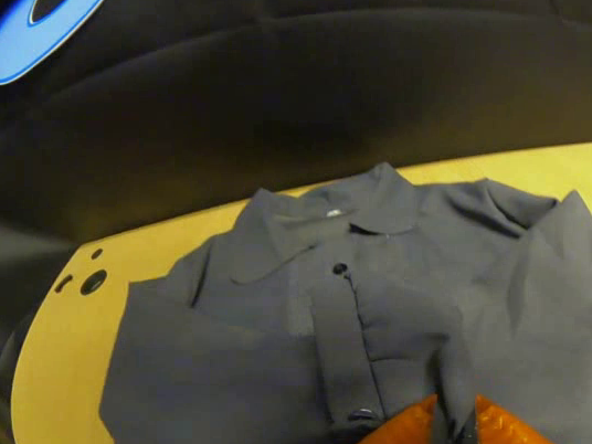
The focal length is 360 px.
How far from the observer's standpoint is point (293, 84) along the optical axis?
379 mm

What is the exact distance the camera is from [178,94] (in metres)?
0.386

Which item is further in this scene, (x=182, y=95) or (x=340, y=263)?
(x=182, y=95)

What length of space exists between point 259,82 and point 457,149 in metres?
0.278

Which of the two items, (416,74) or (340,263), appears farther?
(416,74)

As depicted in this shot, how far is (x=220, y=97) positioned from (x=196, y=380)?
0.324m

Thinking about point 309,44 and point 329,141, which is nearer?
point 309,44

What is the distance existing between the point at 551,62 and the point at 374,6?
0.774 feet

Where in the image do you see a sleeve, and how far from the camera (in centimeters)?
[557,303], 17.3 centimeters

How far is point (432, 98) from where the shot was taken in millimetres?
380

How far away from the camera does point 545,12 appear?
271mm

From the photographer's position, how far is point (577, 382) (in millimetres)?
124

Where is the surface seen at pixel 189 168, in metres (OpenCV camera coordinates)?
(-0.151, -0.080, 0.465)

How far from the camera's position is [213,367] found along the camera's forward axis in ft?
0.767

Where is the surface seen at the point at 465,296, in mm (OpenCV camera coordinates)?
(114, 59, 218)

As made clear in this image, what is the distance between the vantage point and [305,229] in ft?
1.197

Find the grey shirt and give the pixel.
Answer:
(369, 324)

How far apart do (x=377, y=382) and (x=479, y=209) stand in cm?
22.4

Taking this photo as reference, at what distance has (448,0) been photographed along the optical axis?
28.8 cm
